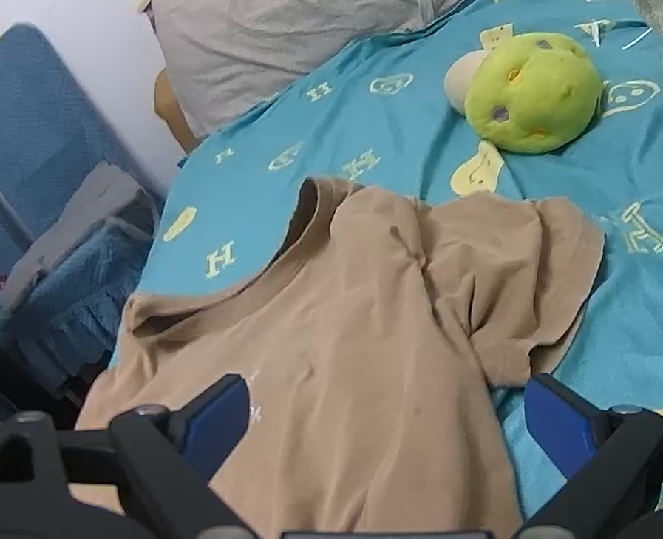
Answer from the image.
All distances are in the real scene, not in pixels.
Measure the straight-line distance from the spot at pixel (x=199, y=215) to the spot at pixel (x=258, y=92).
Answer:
0.318 meters
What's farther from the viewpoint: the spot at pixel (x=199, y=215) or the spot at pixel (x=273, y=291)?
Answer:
the spot at pixel (x=199, y=215)
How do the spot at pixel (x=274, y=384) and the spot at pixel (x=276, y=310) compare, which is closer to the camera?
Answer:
the spot at pixel (x=274, y=384)
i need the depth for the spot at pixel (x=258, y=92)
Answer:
0.977 meters
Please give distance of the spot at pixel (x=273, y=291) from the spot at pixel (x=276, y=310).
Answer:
0.027 meters
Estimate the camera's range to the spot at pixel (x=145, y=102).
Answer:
1.225 meters
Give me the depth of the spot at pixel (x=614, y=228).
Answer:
0.351 meters
